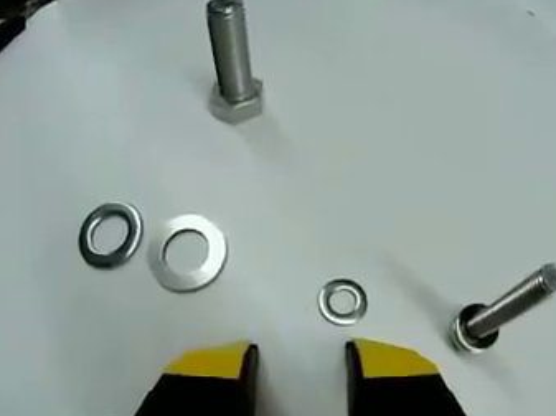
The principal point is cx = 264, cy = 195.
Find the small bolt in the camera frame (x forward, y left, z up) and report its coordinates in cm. (9.1, -6.8, -3.7)
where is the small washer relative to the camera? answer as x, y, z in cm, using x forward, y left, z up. (13.5, -2.2, -4.4)
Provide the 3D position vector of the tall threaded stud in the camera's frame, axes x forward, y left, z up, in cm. (16.9, 2.7, 6.6)
